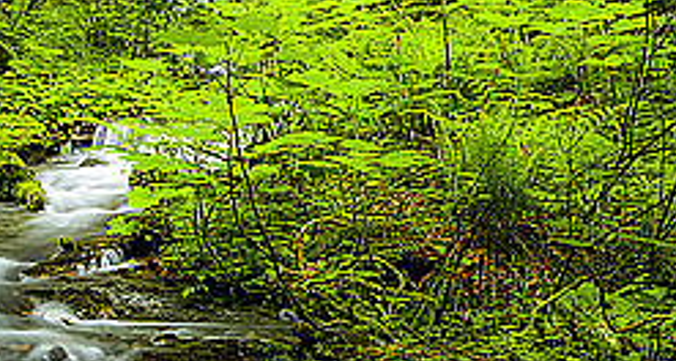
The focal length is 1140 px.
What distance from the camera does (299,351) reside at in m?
5.90

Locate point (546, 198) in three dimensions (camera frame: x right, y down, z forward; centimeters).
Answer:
(111, 10, 608)

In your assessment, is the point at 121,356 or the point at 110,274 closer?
the point at 121,356

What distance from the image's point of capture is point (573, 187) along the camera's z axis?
614cm

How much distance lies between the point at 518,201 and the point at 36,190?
4.70 meters

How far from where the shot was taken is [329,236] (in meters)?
6.49

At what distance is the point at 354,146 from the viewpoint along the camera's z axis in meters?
6.12

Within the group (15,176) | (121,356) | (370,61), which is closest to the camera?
(121,356)

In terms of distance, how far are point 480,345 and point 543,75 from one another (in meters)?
2.36

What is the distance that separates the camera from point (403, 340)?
5.68 m

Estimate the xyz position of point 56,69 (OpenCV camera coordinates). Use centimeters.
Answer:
(-257, -101, 1035)

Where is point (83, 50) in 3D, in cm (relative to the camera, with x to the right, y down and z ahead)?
(-239, -122, 1068)

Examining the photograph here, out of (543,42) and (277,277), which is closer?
(277,277)

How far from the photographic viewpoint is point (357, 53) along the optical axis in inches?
278

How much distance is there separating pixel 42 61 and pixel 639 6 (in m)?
5.82

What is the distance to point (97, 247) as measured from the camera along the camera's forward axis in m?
7.99

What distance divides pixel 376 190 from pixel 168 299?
1.43 m

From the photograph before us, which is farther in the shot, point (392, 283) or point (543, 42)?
point (543, 42)

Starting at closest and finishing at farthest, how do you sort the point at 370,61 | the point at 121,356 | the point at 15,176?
the point at 121,356 → the point at 370,61 → the point at 15,176

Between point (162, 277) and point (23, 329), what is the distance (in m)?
1.20

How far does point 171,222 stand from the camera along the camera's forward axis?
726 centimetres

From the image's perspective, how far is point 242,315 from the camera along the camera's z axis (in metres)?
6.63

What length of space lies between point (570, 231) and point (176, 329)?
2232 millimetres
